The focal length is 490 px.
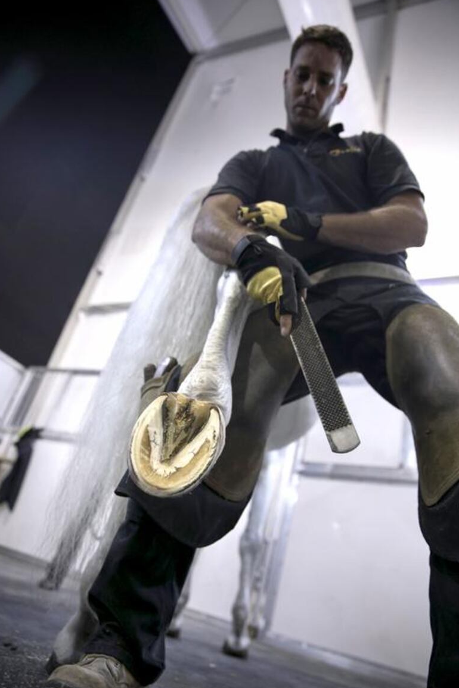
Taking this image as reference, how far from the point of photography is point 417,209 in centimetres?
119

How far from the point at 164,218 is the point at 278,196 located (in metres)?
4.27

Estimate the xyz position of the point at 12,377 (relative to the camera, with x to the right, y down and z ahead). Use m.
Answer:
(-2.13, 0.33, 4.86)

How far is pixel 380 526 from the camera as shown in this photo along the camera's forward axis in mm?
2685

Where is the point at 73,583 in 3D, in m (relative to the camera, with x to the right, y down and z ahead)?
(-0.37, 0.57, 1.17)

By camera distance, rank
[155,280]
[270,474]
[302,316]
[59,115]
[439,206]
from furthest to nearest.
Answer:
[59,115], [439,206], [270,474], [155,280], [302,316]

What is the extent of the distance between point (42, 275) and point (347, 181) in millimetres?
3953

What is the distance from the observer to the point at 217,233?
114 cm

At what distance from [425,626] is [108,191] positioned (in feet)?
16.0

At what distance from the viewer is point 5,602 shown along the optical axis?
1.44 m

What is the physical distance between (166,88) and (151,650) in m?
6.98

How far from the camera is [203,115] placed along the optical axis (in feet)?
20.6

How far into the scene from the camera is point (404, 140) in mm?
3985

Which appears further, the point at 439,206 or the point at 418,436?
the point at 439,206

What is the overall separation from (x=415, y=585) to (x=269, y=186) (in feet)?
6.88

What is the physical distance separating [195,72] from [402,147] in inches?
165

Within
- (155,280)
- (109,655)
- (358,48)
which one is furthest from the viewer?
(358,48)

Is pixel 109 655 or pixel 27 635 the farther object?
pixel 27 635

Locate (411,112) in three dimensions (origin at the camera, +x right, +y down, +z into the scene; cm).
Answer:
(153, -195, 417)

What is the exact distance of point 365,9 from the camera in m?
5.53

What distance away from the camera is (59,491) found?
1224 millimetres

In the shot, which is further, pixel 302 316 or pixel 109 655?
pixel 302 316

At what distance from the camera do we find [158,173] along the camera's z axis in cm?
601
